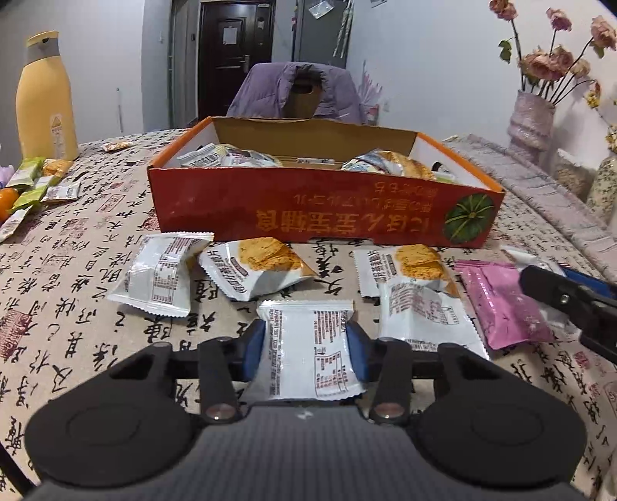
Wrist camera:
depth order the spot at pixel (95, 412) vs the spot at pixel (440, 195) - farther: spot at pixel (440, 195)
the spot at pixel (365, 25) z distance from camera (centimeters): 190
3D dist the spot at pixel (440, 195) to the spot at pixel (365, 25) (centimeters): 264
